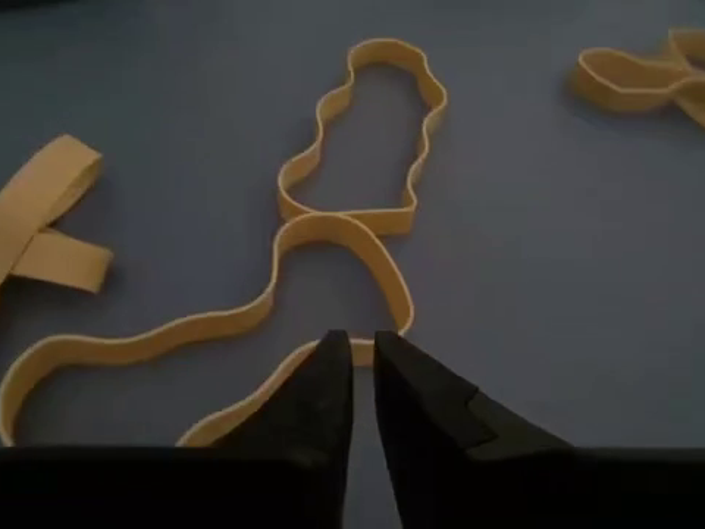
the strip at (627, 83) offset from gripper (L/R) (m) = 0.178 to the right
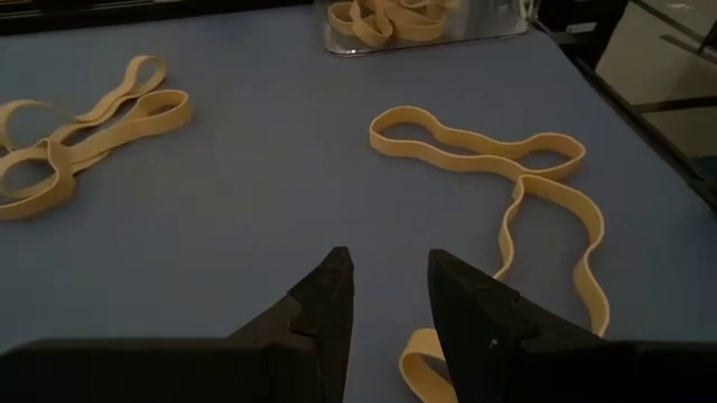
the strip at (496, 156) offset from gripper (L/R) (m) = 0.084 to the right
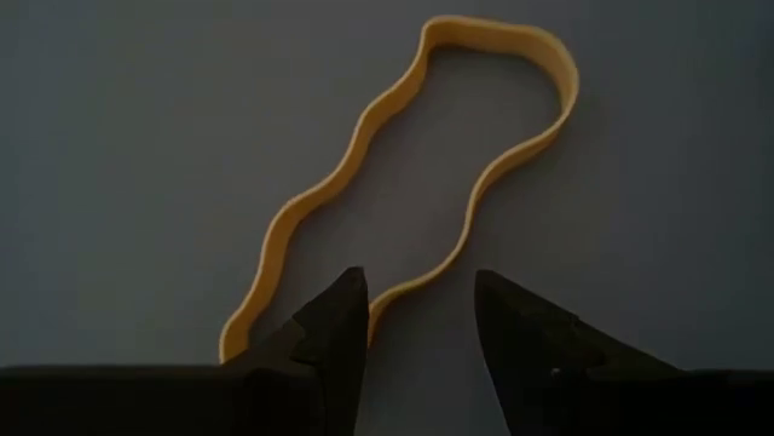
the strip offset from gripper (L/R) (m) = 0.024 to the right
